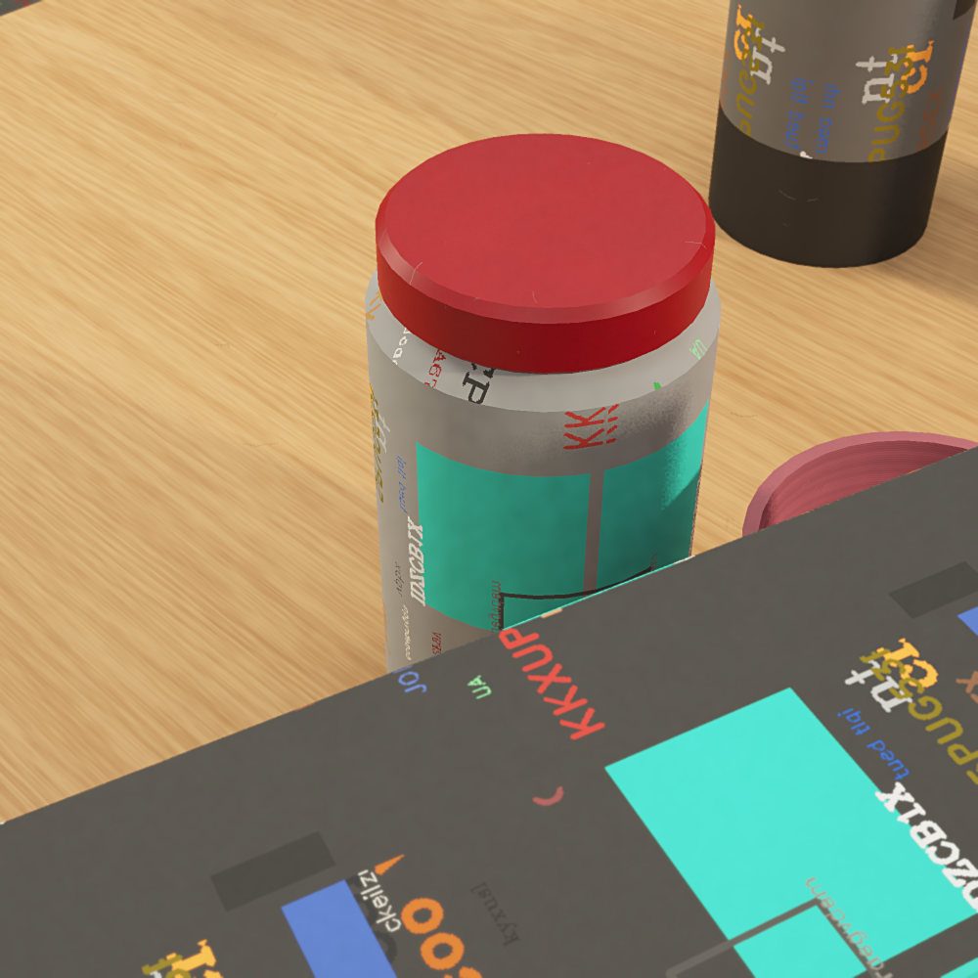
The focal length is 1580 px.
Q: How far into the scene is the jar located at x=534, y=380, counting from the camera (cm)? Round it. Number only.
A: 29
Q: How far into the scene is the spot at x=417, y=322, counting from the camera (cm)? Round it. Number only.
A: 29
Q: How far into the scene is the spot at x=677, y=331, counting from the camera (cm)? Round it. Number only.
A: 30
